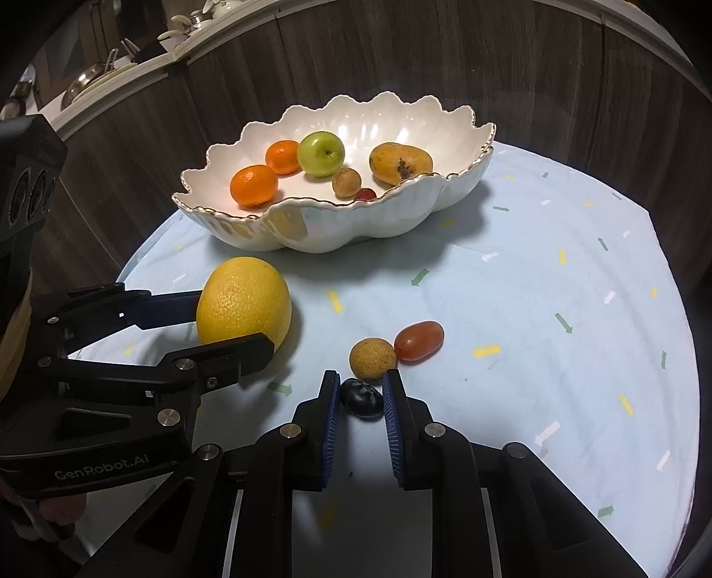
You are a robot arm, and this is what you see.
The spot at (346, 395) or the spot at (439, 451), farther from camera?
spot at (346, 395)
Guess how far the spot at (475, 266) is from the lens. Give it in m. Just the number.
0.170
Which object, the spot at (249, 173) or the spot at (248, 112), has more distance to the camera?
spot at (248, 112)
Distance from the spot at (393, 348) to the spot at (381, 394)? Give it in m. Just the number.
0.023
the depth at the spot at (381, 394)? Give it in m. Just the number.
0.128
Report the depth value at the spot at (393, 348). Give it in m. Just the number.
0.133
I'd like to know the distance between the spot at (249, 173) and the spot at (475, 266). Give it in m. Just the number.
0.205
